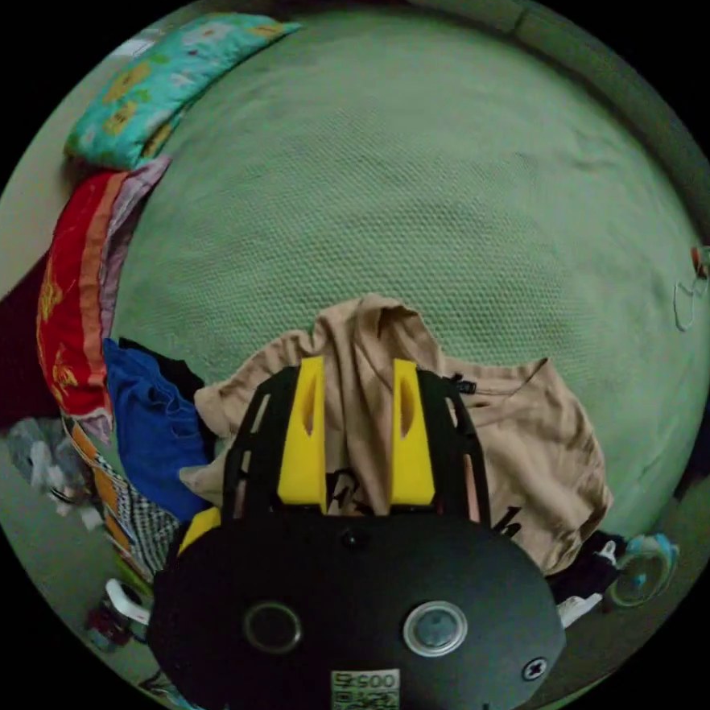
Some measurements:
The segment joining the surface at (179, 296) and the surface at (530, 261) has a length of 0.471 m.
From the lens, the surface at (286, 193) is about 0.233 m away.
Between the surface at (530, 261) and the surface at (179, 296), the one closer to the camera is the surface at (530, 261).
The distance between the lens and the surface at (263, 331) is 0.253 m.
